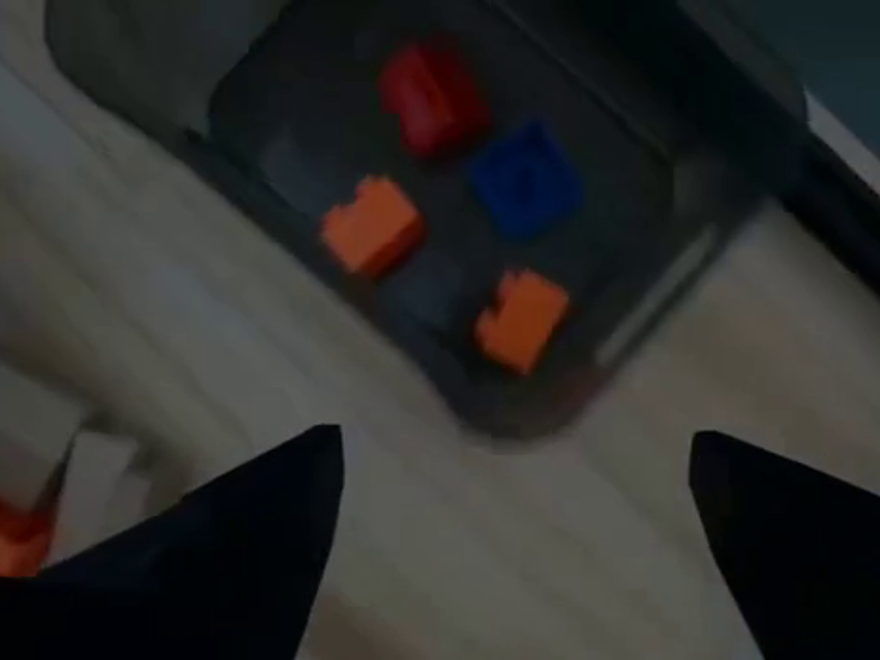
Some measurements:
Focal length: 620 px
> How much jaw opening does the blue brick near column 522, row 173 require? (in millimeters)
From the image, the width of the blue brick near column 522, row 173 is estimated at 33 millimeters.
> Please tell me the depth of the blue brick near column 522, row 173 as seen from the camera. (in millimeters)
The blue brick near column 522, row 173 lies at roughly 226 millimeters from the camera.
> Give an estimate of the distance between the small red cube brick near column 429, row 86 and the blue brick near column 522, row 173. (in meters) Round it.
As the crow flies, the small red cube brick near column 429, row 86 to the blue brick near column 522, row 173 is 0.05 meters.
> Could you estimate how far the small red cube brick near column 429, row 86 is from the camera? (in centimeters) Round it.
The depth of the small red cube brick near column 429, row 86 is 22 centimeters.
